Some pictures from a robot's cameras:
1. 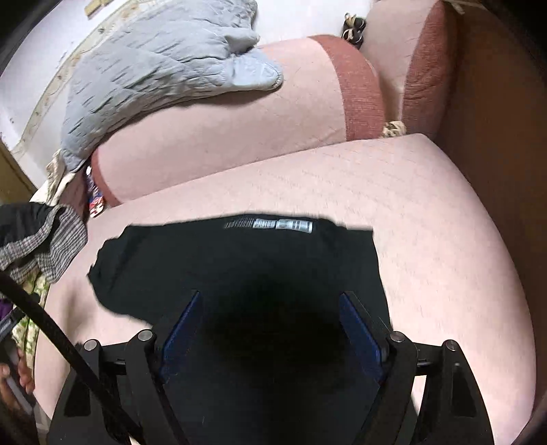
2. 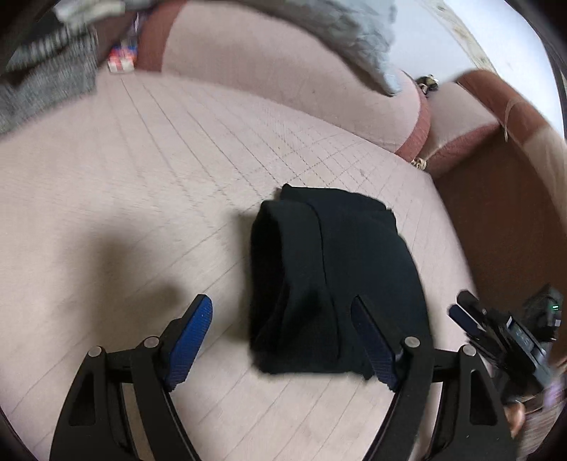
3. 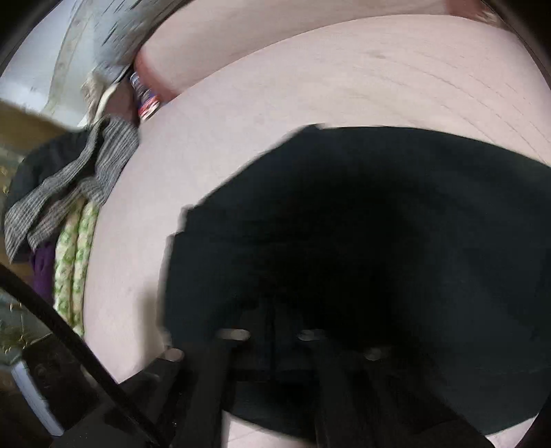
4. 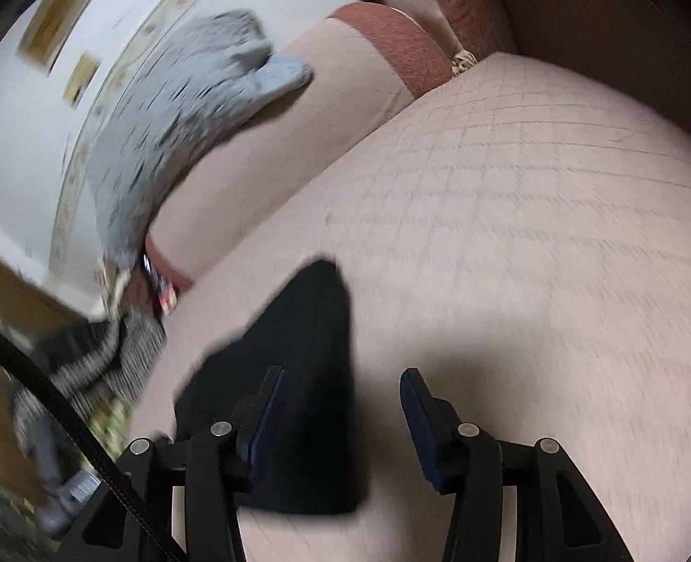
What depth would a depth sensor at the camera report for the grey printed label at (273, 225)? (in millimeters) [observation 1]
298
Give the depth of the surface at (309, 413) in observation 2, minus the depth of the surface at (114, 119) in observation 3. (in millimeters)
-260
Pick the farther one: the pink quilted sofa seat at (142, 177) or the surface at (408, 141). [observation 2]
surface at (408, 141)
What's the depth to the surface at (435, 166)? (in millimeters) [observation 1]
310
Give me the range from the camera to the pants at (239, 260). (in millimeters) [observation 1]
276
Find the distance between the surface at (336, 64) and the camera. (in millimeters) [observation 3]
166
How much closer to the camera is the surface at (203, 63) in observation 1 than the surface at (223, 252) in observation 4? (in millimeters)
339
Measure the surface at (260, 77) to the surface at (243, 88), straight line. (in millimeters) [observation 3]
28
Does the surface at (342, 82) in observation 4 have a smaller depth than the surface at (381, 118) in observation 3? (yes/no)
No
